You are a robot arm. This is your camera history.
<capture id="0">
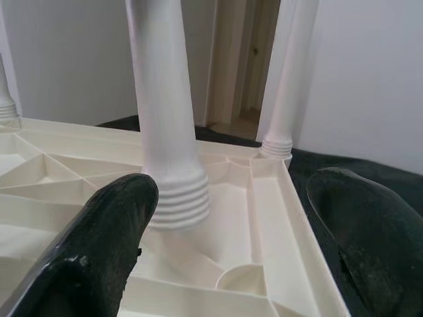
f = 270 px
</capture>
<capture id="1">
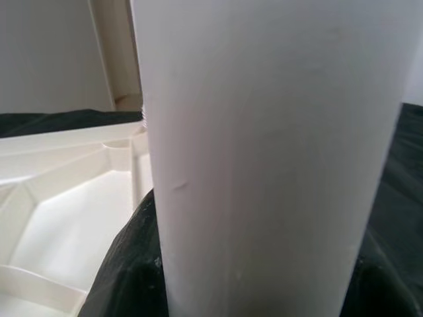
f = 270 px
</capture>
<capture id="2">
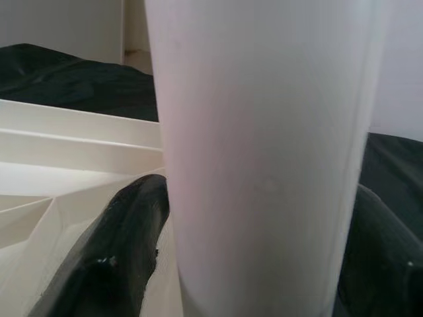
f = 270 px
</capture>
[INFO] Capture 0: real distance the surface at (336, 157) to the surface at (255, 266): 333 mm
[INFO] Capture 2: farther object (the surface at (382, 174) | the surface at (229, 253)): the surface at (382, 174)
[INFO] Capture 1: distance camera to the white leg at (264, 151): 50 mm
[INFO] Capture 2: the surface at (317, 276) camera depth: 62 mm
